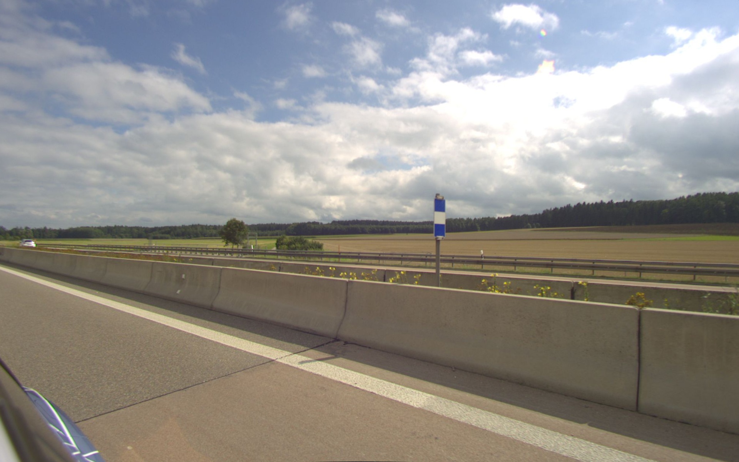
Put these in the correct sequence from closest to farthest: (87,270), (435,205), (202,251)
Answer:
(435,205), (87,270), (202,251)

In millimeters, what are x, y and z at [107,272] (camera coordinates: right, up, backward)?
(-8109, -1327, -12157)

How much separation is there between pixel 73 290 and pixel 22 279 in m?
5.21

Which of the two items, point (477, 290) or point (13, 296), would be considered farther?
point (13, 296)

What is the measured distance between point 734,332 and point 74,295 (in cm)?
1235

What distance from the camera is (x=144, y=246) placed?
5932cm

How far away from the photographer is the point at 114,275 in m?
11.7

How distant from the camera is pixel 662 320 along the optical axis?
324cm

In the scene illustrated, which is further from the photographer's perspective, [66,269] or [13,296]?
[66,269]

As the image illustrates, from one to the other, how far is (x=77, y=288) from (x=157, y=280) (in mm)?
3634

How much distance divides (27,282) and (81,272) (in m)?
1.55

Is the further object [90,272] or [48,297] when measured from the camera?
[90,272]

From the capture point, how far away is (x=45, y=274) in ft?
53.8

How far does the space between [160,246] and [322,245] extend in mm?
26417

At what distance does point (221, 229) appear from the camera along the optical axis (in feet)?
260

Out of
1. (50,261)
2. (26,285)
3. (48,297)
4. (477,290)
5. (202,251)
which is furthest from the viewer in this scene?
(202,251)

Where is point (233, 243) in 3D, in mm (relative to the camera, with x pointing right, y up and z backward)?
(-26567, -2785, -78478)

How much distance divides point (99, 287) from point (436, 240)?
1111 cm

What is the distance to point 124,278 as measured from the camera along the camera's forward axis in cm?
1114

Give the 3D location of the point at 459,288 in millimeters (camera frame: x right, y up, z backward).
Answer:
(1704, -1015, -6844)

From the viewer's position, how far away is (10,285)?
1235 cm

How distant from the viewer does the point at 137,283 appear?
1046 centimetres

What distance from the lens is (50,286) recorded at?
39.0 feet
